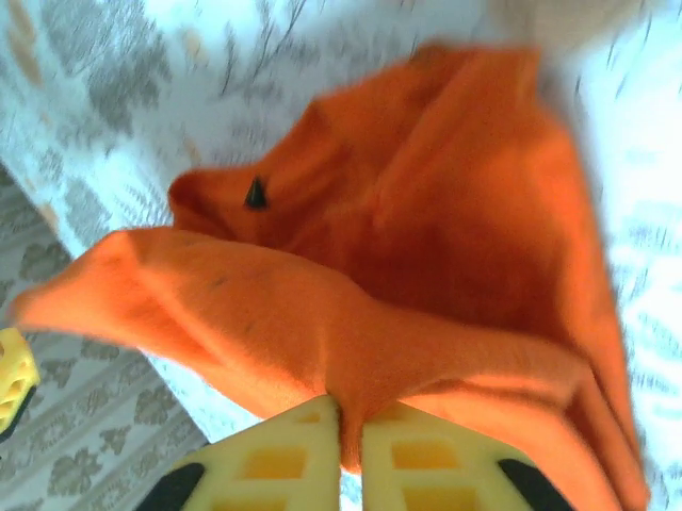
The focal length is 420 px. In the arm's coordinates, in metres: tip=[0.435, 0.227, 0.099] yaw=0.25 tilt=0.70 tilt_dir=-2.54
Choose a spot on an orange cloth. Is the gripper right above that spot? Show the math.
Orange cloth: at (424, 272)
Going straight down, the gripper lands at: (482, 253)
Gap right in the picture ≈ -0.018 m
Gap up in the picture ≈ -0.015 m
Picture right, in the arm's axes = (cos(yaw), sin(yaw)) = (cos(0.25), sin(0.25)) = (0.969, 0.247)
Picture up, in the arm's axes = (-sin(yaw), cos(yaw)) = (-0.247, 0.969)
Move = gap right × picture right + gap up × picture up = -0.018 × (0.969, 0.247) + (-0.015) × (-0.247, 0.969) = (-0.014, -0.019) m
New position = tip + move = (0.435, 0.227) + (-0.014, -0.019) = (0.421, 0.208) m
Length of the move = √((-0.014)² + (-0.019)²) = 0.024 m
Lined up (within 0.02 m)? 0.024 ≥ 0.02, so no
